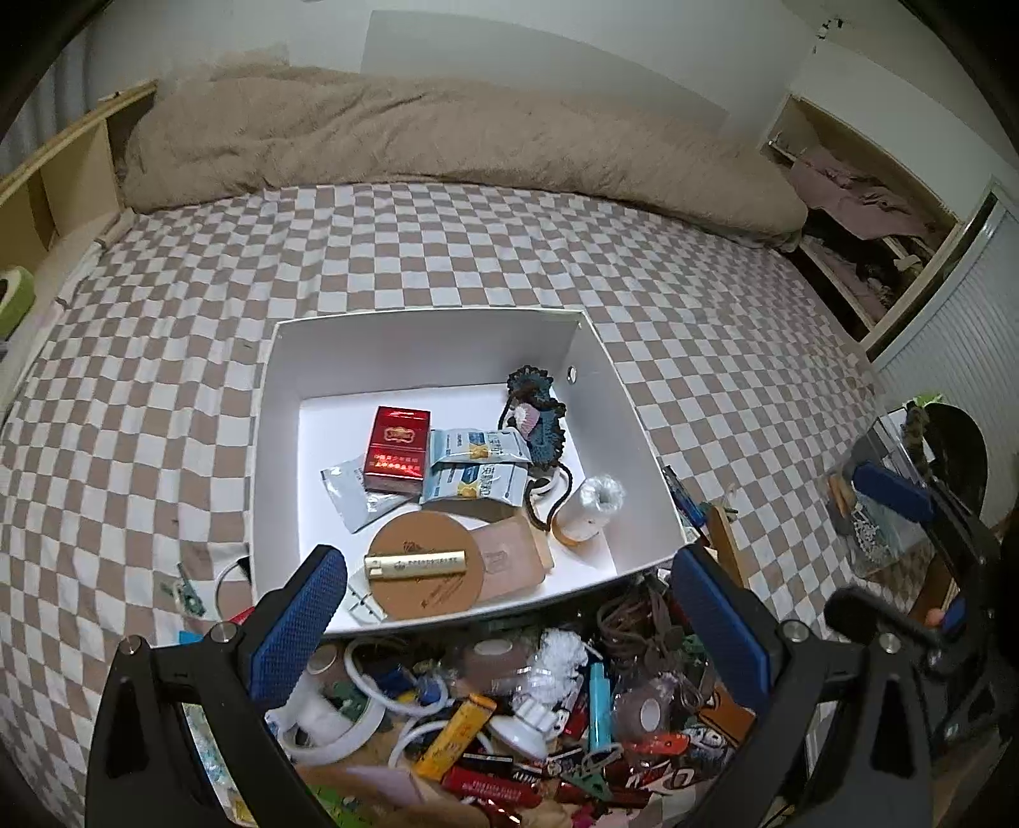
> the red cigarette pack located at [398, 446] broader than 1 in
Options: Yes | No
Yes
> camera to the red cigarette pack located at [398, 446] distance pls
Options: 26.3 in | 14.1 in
14.1 in
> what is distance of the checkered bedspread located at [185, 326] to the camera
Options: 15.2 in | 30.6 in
15.2 in
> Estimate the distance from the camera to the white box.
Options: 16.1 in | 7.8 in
16.1 in
